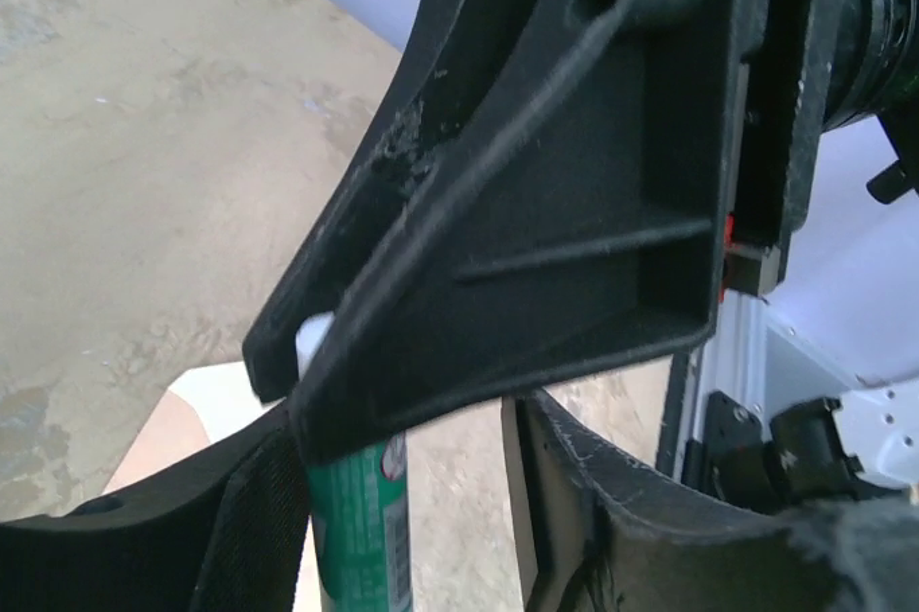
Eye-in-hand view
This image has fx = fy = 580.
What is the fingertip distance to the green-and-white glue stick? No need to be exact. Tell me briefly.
2 in.
